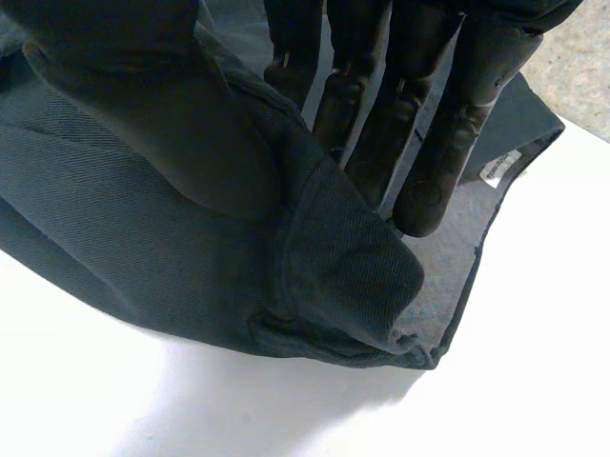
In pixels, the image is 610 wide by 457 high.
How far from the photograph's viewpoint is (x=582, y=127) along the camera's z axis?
1.866 feet

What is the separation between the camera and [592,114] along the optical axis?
21.90 inches

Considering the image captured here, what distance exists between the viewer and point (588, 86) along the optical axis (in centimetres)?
54.9

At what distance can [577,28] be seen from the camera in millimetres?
536

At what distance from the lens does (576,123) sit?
1.876 ft

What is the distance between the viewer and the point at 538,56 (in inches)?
22.70

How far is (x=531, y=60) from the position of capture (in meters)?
0.584
